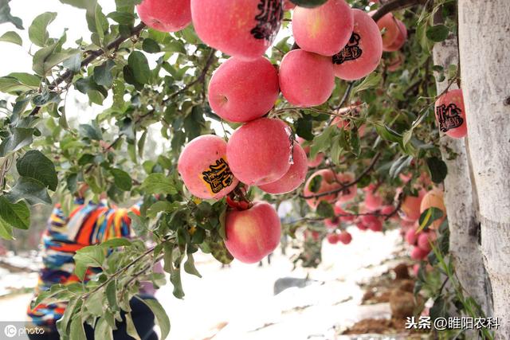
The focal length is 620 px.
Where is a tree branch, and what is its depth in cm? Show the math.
Location: (92, 59)
Endpoints: (30, 112), (143, 23)
Size in the image = sqrt((143 - 30)^2 + (112 - 23)^2) = 144 px
Real size: about 19.6 cm
Depth = focal length * real size / size in the image = 620 * 19.6 / 144 = 84.4 cm
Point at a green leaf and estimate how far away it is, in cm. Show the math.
Location: (50, 58)
Endpoints: (32, 67), (77, 49)
Size in the image = sqrt((77 - 32)^2 + (67 - 49)^2) = 48 px
Real size: about 6.2 cm
Depth = focal length * real size / size in the image = 620 * 6.2 / 48 = 80.1 cm
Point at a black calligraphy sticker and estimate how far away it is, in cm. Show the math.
Location: (218, 176)
Endpoints: (213, 193), (224, 159)
Size in the image = sqrt((224 - 213)^2 + (193 - 159)^2) = 36 px
Real size: about 4.7 cm
Depth = focal length * real size / size in the image = 620 * 4.7 / 36 = 80.9 cm
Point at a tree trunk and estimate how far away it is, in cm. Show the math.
Location: (460, 195)
Endpoints: (441, 42), (486, 312)
Size in the image = sqrt((486 - 441)^2 + (312 - 42)^2) = 274 px
Real size: about 52.3 cm
Depth = focal length * real size / size in the image = 620 * 52.3 / 274 = 118.3 cm
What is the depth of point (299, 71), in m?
0.750
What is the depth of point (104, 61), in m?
0.867
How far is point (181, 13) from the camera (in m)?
0.731
